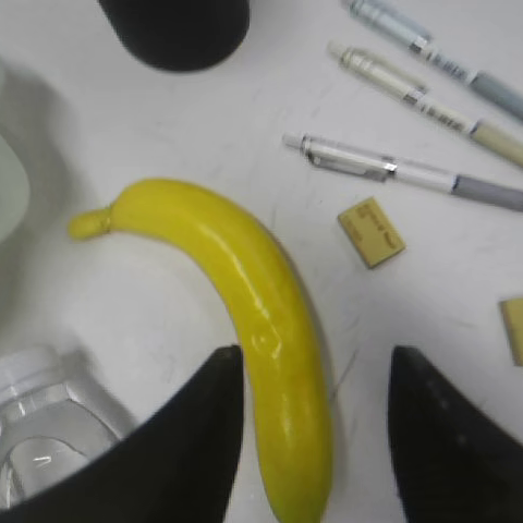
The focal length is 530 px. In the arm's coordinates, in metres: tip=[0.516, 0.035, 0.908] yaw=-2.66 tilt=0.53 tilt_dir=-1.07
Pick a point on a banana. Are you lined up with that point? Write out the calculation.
Banana: at (235, 251)
Going straight down, the gripper lands at: (313, 358)
Error right in the image ≈ -0.035 m
Error up in the image ≈ 0.047 m
Image right, in the arm's axes = (cos(yaw), sin(yaw)) = (cos(-2.66), sin(-2.66)) = (-0.886, -0.463)
Image up, in the arm's axes = (-sin(yaw), cos(yaw)) = (0.463, -0.886)
Move = error right × image right + error up × image up = -0.035 × (-0.886, -0.463) + 0.047 × (0.463, -0.886) = (0.053, -0.025) m
New position = tip + move = (0.516, 0.035) + (0.053, -0.025) = (0.569, 0.010) m
Distance to move = √(0.053² + (-0.025)²) = 0.059 m
Lined up (within 0.02 m)? 0.059 ≥ 0.02, so no
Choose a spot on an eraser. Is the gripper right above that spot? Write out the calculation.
Eraser: at (366, 226)
Going straight down, the gripper lands at: (313, 358)
Error right in the image ≈ 0.026 m
Error up in the image ≈ 0.063 m
Image right, in the arm's axes = (cos(yaw), sin(yaw)) = (cos(-2.66), sin(-2.66)) = (-0.886, -0.463)
Image up, in the arm's axes = (-sin(yaw), cos(yaw)) = (0.463, -0.886)
Move = error right × image right + error up × image up = 0.026 × (-0.886, -0.463) + 0.063 × (0.463, -0.886) = (0.006, -0.068) m
New position = tip + move = (0.516, 0.035) + (0.006, -0.068) = (0.522, -0.033) m
Distance to move = √(0.006² + (-0.068)²) = 0.068 m
Lined up (within 0.02 m)? 0.068 ≥ 0.02, so no
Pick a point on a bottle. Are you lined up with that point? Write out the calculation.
Bottle: at (52, 436)
Going straight down, the gripper lands at: (313, 358)
Error right in the image ≈ -0.105 m
Error up in the image ≈ -0.031 m
Image right, in the arm's axes = (cos(yaw), sin(yaw)) = (cos(-2.66), sin(-2.66)) = (-0.886, -0.463)
Image up, in the arm's axes = (-sin(yaw), cos(yaw)) = (0.463, -0.886)
Move = error right × image right + error up × image up = -0.105 × (-0.886, -0.463) + (-0.031) × (0.463, -0.886) = (0.079, 0.076) m
New position = tip + move = (0.516, 0.035) + (0.079, 0.076) = (0.595, 0.111) m
Distance to move = √(0.079² + 0.076²) = 0.110 m
Lined up (within 0.02 m)? 0.110 ≥ 0.02, so no
